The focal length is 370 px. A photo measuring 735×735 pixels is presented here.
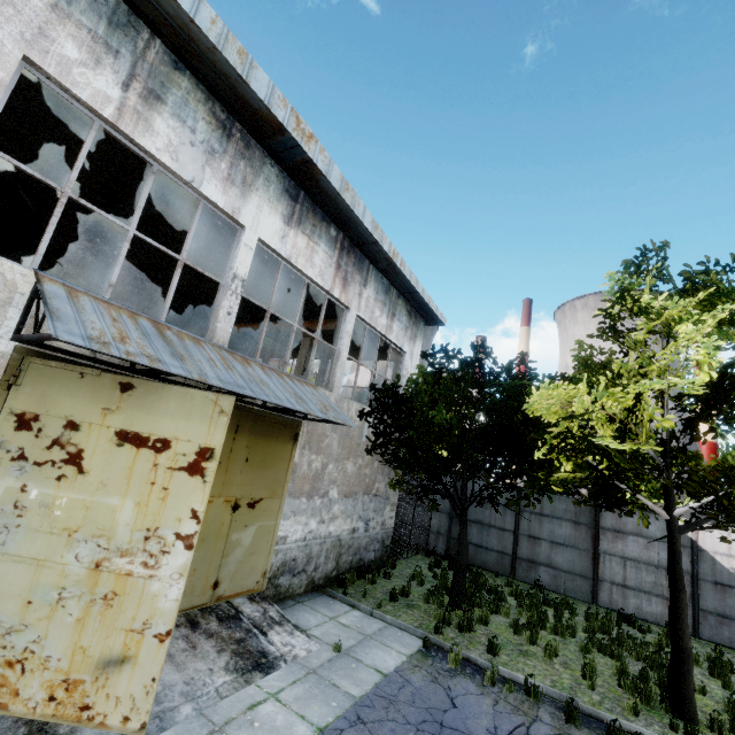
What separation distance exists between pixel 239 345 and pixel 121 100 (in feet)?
53.9

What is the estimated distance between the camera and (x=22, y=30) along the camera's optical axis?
4750mm

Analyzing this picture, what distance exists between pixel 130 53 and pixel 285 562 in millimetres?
10508

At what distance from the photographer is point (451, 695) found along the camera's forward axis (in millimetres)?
6496

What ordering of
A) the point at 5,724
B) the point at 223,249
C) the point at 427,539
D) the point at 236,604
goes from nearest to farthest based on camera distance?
the point at 5,724, the point at 236,604, the point at 223,249, the point at 427,539

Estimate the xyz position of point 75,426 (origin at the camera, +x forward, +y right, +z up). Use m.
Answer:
(4.70, -3.74, -0.76)

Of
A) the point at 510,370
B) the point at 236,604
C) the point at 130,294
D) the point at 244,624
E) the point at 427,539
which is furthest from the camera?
the point at 130,294

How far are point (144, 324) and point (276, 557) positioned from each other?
6.26 metres

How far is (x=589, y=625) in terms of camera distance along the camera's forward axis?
10836mm

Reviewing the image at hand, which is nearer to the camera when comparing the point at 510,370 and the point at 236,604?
the point at 236,604

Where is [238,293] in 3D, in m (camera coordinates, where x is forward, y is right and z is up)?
(7.70, -2.71, 1.55)

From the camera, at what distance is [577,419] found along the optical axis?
8406 mm

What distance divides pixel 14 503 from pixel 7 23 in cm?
599

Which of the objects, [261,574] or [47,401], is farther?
[261,574]

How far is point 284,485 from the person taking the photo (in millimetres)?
8977

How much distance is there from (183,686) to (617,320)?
11666 millimetres

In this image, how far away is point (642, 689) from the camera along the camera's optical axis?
24.6 feet

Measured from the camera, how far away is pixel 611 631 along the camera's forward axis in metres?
11.0

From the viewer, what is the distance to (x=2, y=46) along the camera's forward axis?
4605 millimetres

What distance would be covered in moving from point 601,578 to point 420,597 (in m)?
7.82

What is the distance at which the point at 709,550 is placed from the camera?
501 inches

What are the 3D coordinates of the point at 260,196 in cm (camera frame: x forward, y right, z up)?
(811, -237, 376)

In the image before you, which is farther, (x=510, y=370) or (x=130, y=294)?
(x=130, y=294)
